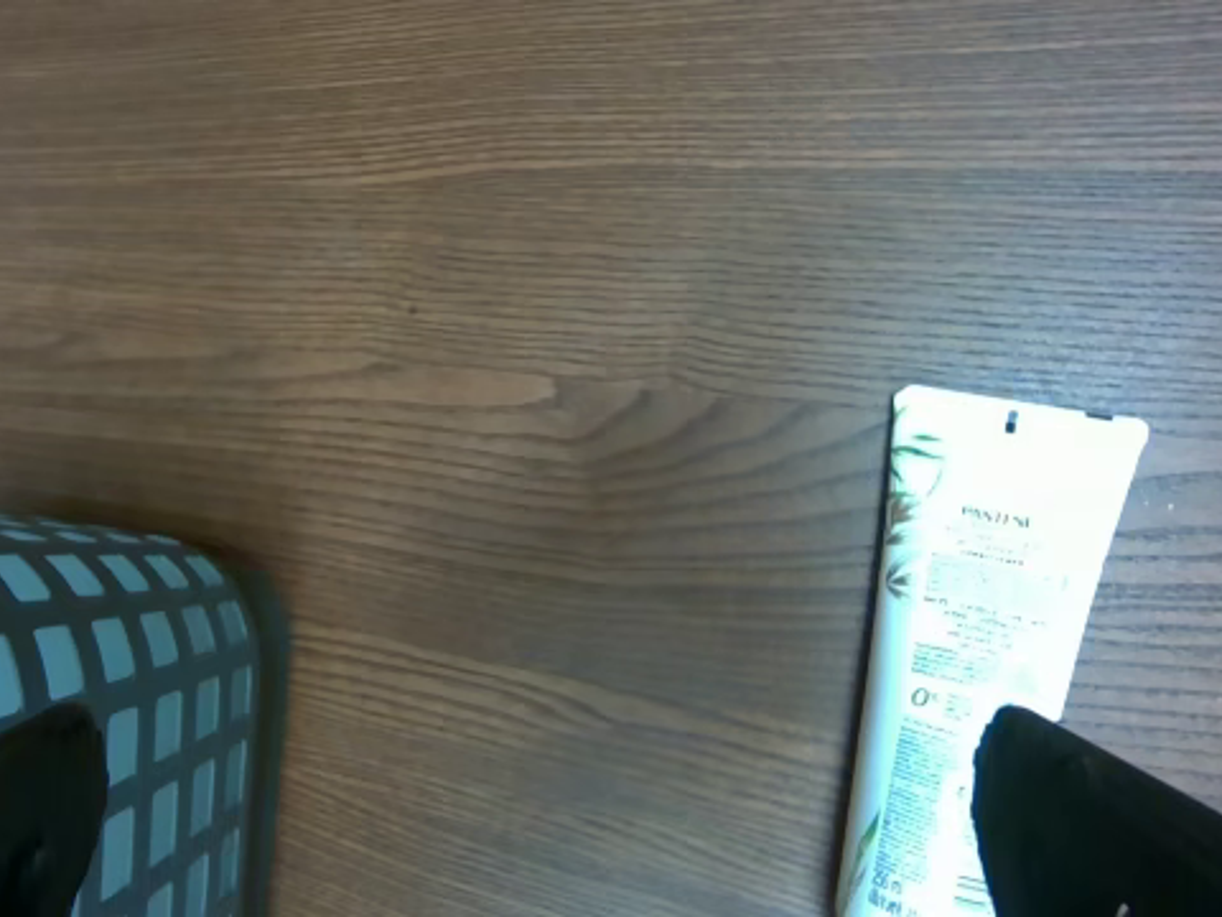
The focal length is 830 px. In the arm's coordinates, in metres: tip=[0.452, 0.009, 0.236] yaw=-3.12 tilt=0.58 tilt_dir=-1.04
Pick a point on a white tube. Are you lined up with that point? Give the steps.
White tube: pixel (1014, 469)
Going straight down, the gripper lands at: (711, 575)
Offset right in the image ≈ 0.103 m
Offset up in the image ≈ 0.041 m
Image right, in the arm's axes = (cos(yaw), sin(yaw)) = (cos(-3.12), sin(-3.12)) = (-1.000, -0.022)
Image up, in the arm's axes = (-sin(yaw), cos(yaw)) = (0.022, -1.000)
Move = offset right × image right + offset up × image up = 0.103 × (-1.000, -0.022) + 0.041 × (0.022, -1.000) = (-0.102, -0.043) m
Goal = tip + move = (0.452, 0.009) + (-0.102, -0.043) = (0.350, -0.034) m
Distance to move = √((-0.102)² + (-0.043)²) = 0.111 m
Lined up (within 0.02 m)? 0.111 ≥ 0.02, so no
